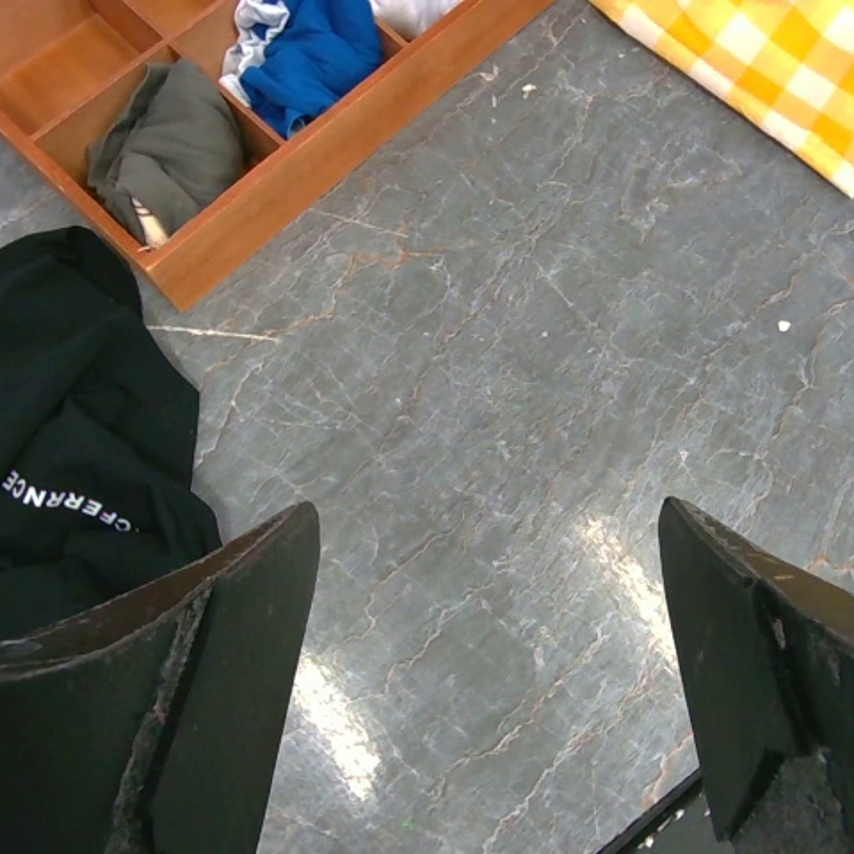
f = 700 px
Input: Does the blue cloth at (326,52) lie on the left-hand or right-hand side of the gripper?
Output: Left
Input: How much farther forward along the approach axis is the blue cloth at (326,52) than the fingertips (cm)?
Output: 28.3 centimetres
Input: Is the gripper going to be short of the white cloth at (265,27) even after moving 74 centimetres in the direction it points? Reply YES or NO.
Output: NO
